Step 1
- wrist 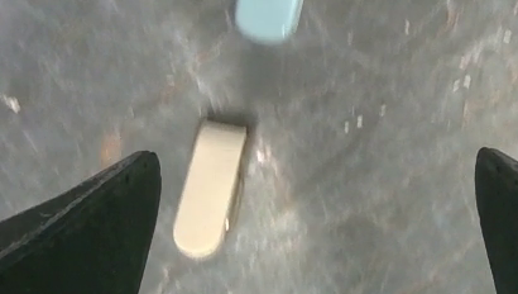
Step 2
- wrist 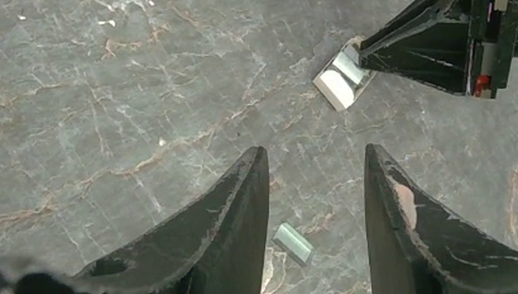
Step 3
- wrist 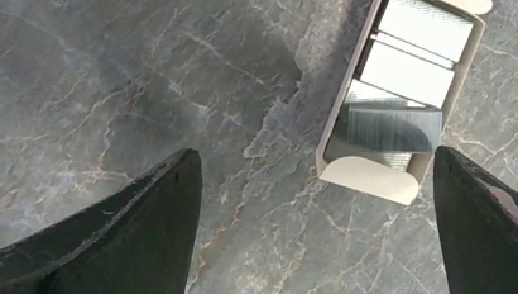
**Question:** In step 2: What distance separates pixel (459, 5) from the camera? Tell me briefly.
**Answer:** Close to 30.8 centimetres.

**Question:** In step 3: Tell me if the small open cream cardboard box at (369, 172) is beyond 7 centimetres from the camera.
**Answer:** Yes

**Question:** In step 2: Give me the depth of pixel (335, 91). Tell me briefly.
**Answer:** That's 38.2 centimetres.

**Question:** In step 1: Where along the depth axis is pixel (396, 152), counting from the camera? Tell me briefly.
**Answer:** I'd say 29.1 centimetres.

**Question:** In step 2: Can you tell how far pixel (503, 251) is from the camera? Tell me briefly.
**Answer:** Somewhere near 7.8 centimetres.

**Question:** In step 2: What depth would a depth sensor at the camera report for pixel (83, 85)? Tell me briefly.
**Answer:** 29.7 centimetres, roughly.

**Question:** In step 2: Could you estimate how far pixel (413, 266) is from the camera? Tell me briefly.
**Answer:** It's about 7.3 centimetres away.

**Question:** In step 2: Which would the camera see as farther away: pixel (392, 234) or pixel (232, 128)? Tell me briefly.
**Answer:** Pixel (232, 128) is more distant.

